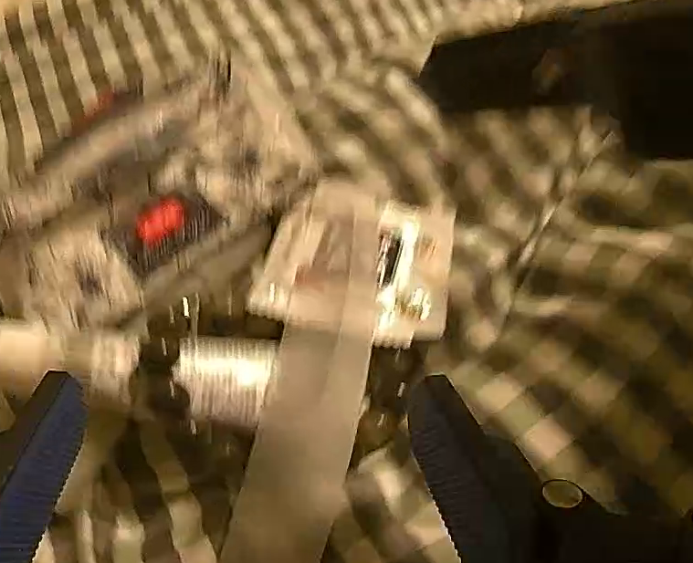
[INFO] further back: the bottle at 73,351 or the tissue pack at 155,196: tissue pack
[INFO] the pale strip at 301,461 depth (from camera) (cm): 15
[INFO] depth reading for pixel 292,234 (cm): 20
